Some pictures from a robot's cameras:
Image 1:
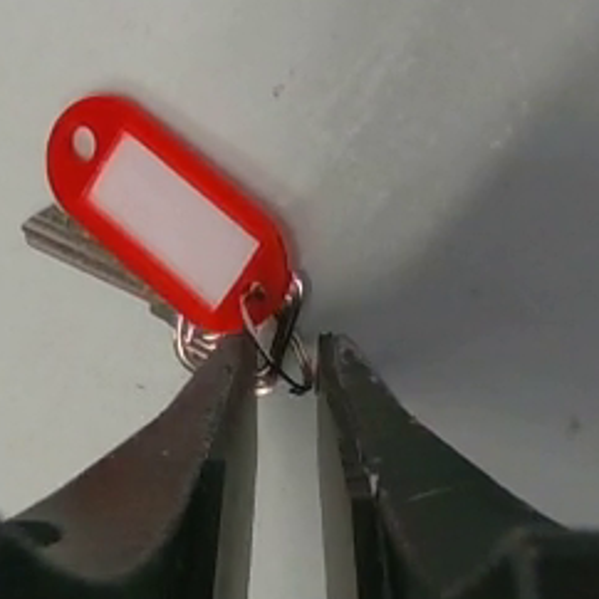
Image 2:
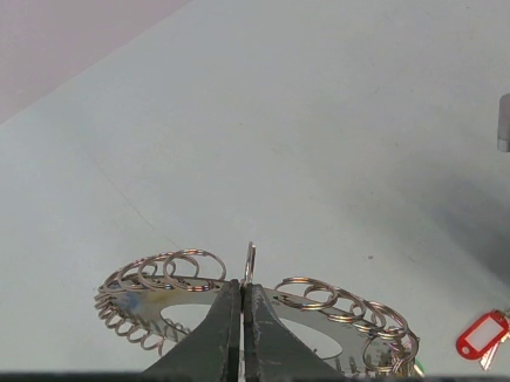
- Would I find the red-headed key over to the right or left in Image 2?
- Right
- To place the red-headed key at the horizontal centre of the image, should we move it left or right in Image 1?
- Right
